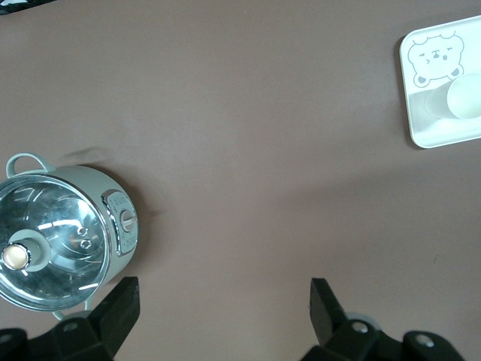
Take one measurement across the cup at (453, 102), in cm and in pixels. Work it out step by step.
Real size ≈ 6.6 cm
Opposite edges: (453, 80), (453, 118)
Apparent size = 118 - 80 = 38 px
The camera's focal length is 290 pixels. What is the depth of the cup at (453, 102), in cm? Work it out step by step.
Distance = focal length · real size / apparent size = 290 · 6.6 / 38 = 50.4 cm
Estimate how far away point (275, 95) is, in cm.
57.1
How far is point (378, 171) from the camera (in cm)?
58.2
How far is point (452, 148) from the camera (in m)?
0.571
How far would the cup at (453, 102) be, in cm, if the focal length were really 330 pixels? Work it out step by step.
Distance = focal length · real size / apparent size = 330 · 6.6 / 38 = 57.3 cm
